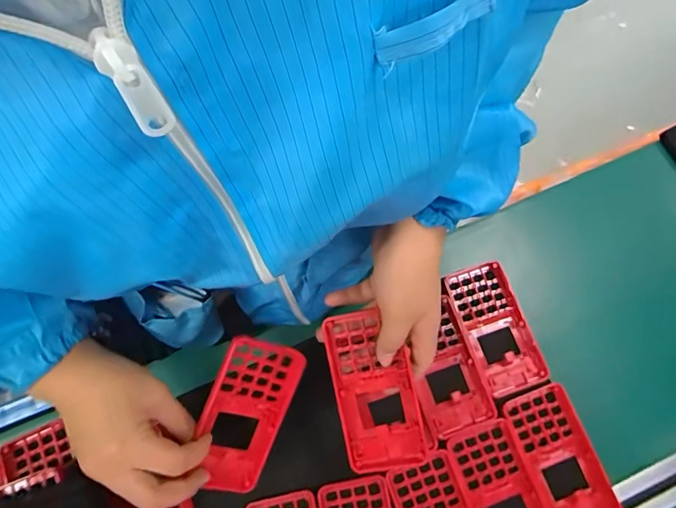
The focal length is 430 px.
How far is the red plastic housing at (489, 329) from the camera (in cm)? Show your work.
Edges: (466, 268), (522, 391)
Actual span ≈ 13.4 cm
Apparent span = √((522 − 466)² + (391 − 268)²) = 135 px
Depth = focal length × actual span ÷ apparent span = 430 × 13.4 ÷ 135 = 42.7 cm
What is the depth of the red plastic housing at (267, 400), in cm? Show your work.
Edges: (273, 342), (211, 489)
Actual span ≈ 12.8 cm
Apparent span = √((273 − 211)² + (489 − 342)²) = 160 px
Depth = focal length × actual span ÷ apparent span = 430 × 12.8 ÷ 160 = 34.4 cm
